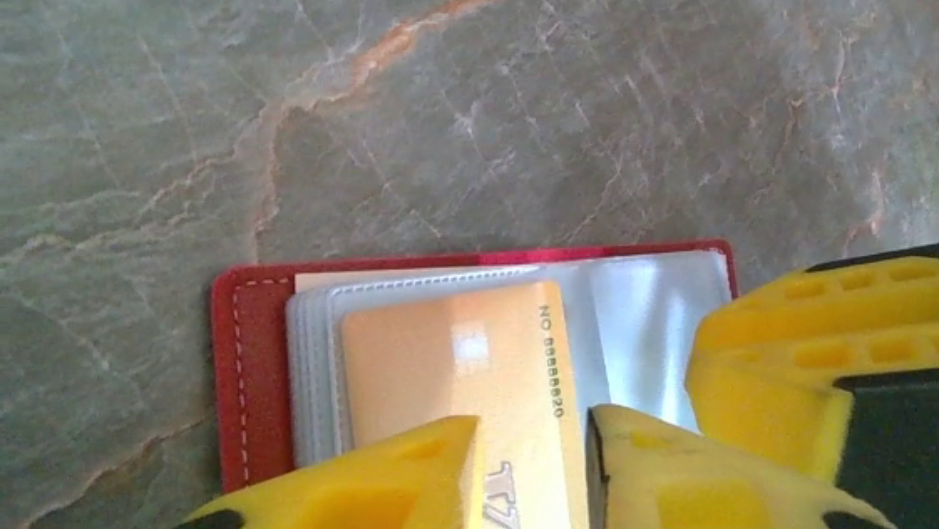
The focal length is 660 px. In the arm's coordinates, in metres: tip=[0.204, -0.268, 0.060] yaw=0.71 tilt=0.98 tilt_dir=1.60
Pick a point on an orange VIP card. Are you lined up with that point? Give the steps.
Orange VIP card: pixel (486, 355)
Going straight down, the gripper lands at: (399, 427)
Offset right in the picture ≈ 0.020 m
Offset up in the picture ≈ 0.014 m
Picture right, in the arm's axes = (cos(yaw), sin(yaw)) = (cos(0.71), sin(0.71)) = (0.758, 0.652)
Picture up, in the arm's axes = (-sin(yaw), cos(yaw)) = (-0.652, 0.758)
Move = offset right * picture right + offset up * picture up = 0.020 * (0.758, 0.652) + 0.014 * (-0.652, 0.758) = (0.006, 0.024) m
Target = tip + move = (0.204, -0.268) + (0.006, 0.024) = (0.210, -0.244) m
Distance to move = sqrt(0.006^2 + 0.024^2) = 0.025 m
Lined up (within 0.02 m)? 0.025 >= 0.02, so no
